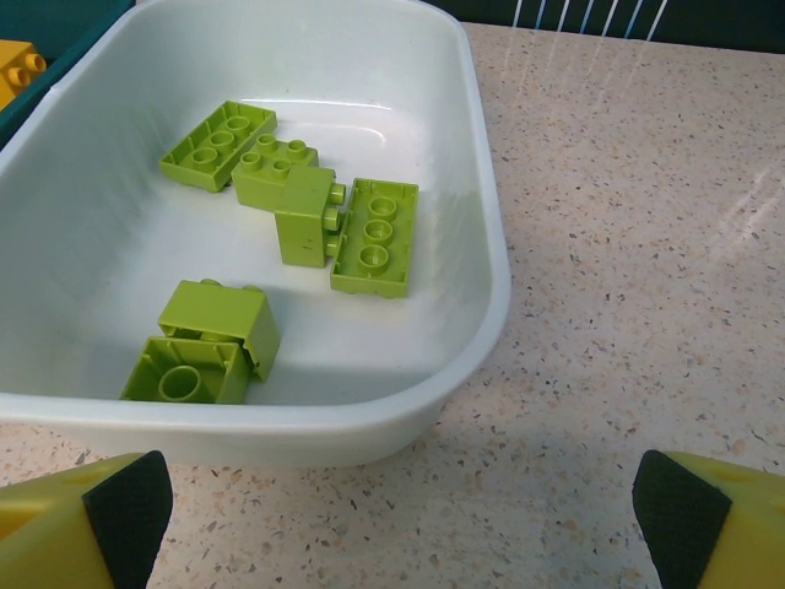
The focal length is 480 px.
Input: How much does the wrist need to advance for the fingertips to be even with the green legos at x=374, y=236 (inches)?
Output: Around 5.3 inches
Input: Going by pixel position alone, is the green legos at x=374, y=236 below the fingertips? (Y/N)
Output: N
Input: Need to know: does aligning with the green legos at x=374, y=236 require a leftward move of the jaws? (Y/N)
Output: Y
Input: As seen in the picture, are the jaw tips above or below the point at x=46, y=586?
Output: Above
